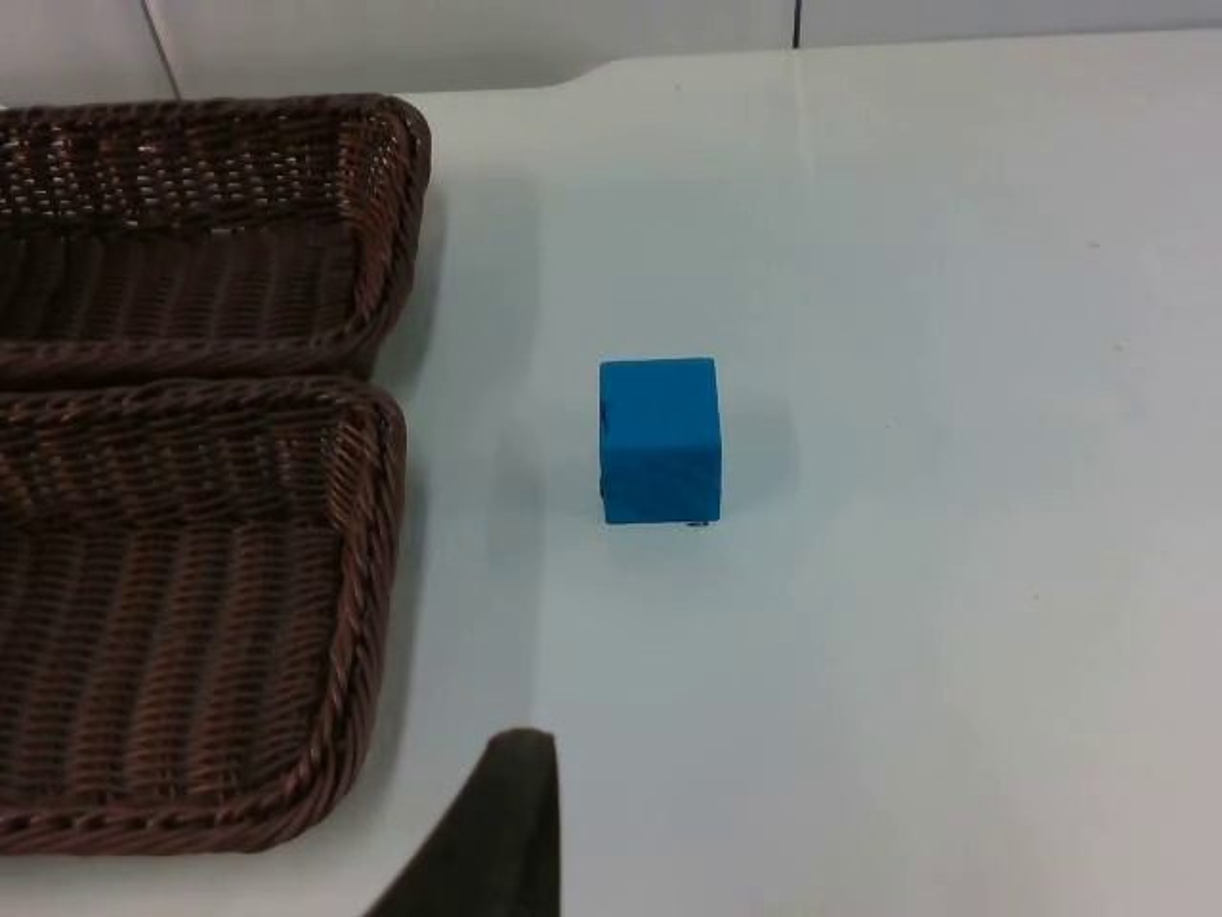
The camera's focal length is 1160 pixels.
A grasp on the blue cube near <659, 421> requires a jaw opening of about 47 mm.
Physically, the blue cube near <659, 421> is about 67 mm in length.
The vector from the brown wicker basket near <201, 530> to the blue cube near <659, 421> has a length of 196 mm.
